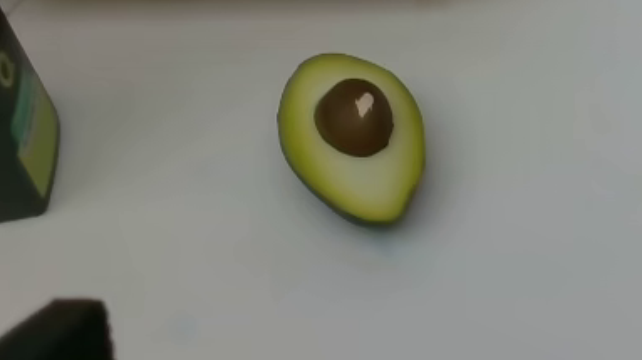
[request] Planning a pinch grasp: is the halved avocado narrower than the 10 cm finger gap? Reply YES or NO.
[reply] YES.
[request] Estimate depth: the halved avocado. (in centimeters) Number only.
[reply] 44.0
